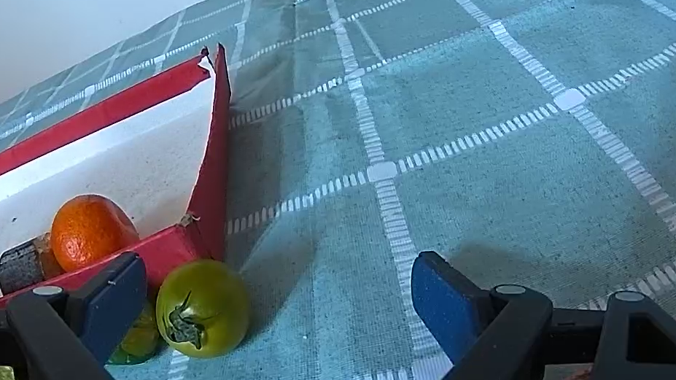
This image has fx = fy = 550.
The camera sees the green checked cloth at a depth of 0.224 m.
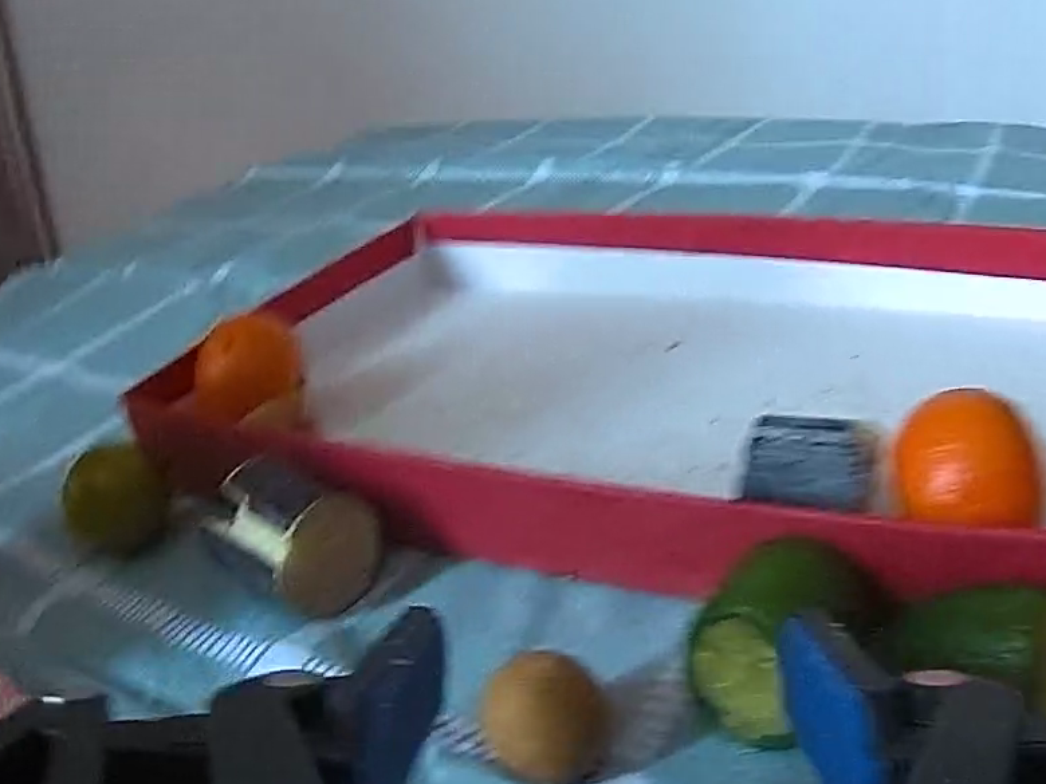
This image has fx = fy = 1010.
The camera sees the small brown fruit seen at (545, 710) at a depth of 0.180 m.
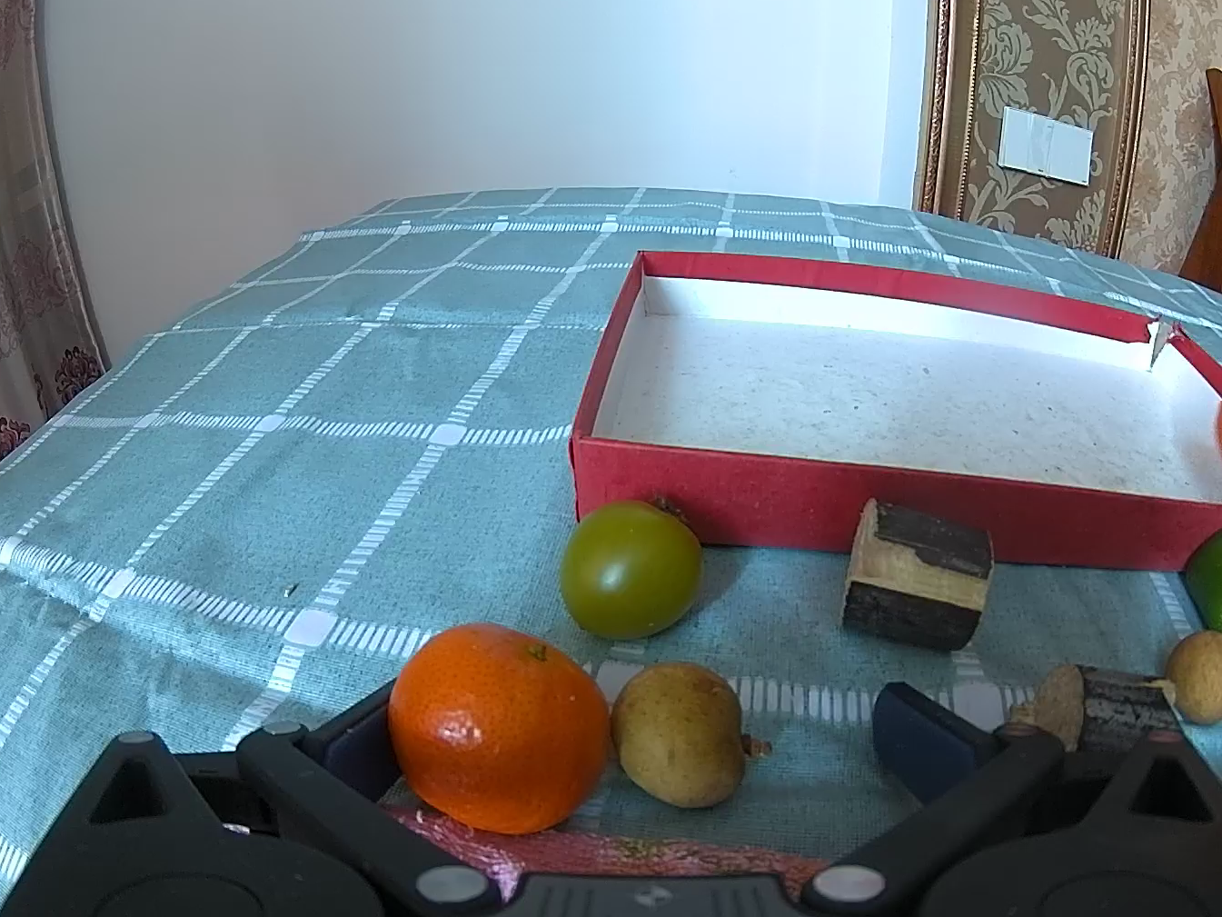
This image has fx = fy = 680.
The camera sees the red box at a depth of 0.173 m.
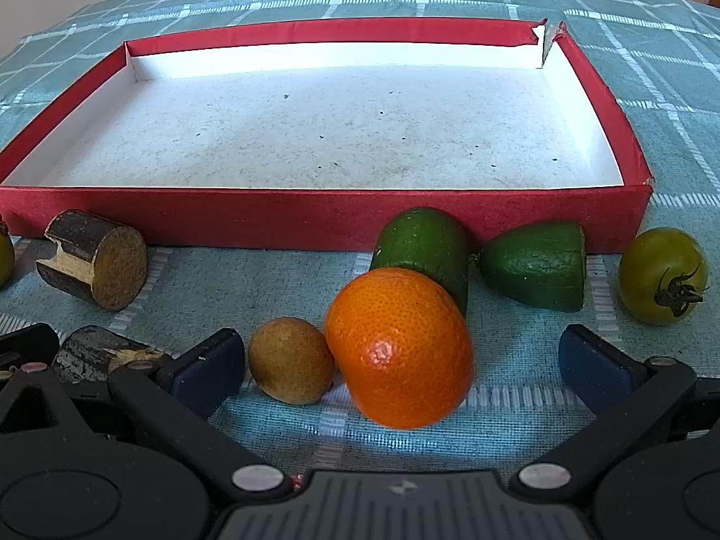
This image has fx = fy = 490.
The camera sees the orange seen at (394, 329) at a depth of 0.116 m.
